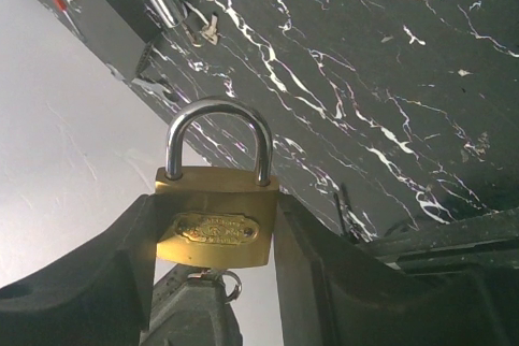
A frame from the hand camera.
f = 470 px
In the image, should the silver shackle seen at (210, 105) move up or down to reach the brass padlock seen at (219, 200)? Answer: down
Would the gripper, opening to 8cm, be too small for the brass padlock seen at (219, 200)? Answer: No
